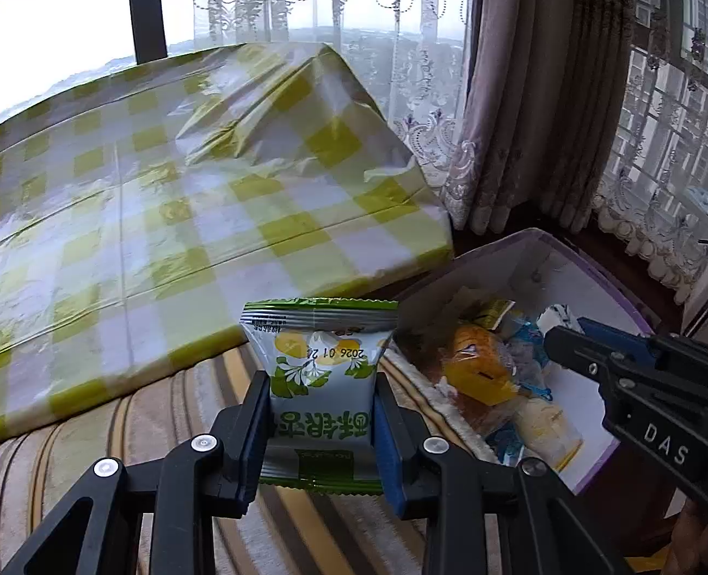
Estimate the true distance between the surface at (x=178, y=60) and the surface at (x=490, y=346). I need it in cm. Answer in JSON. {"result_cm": 73.0}
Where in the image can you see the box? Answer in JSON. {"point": [590, 292]}
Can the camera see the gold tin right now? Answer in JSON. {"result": false}
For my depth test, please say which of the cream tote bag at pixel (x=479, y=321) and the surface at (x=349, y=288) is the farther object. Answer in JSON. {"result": null}
